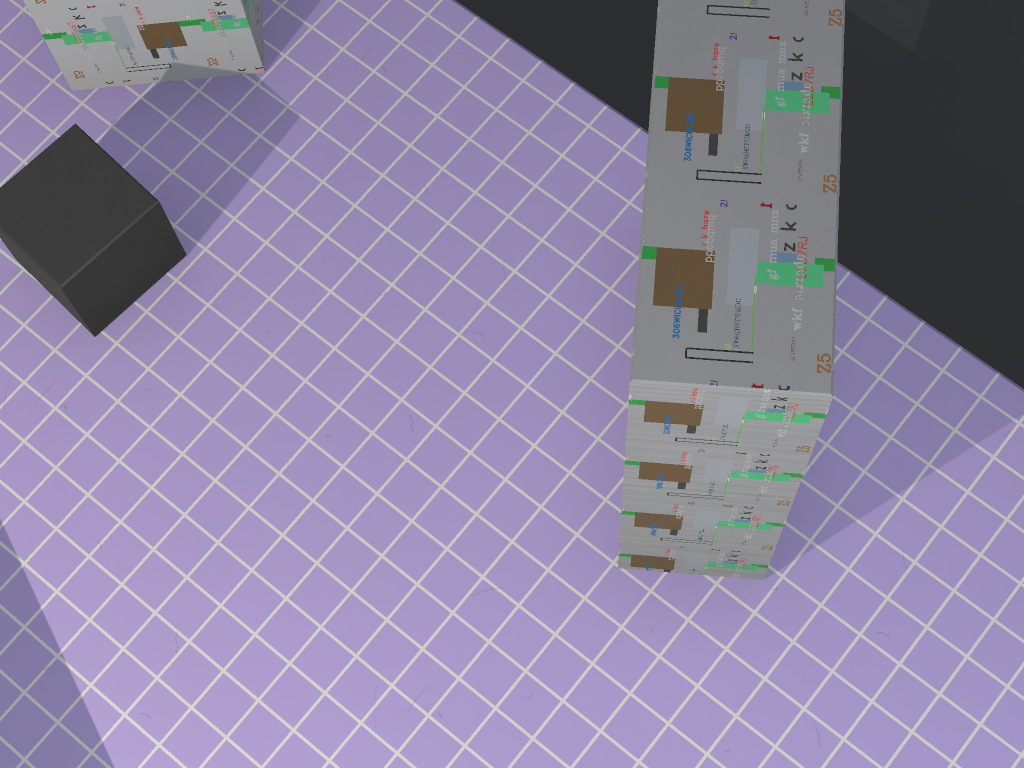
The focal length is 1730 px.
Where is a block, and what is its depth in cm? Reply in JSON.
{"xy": [86, 229], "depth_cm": 69.7}
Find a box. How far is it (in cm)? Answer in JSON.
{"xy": [733, 281], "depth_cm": 50.5}
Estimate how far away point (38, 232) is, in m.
0.697
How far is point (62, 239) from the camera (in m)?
0.696
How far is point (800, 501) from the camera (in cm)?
69.9
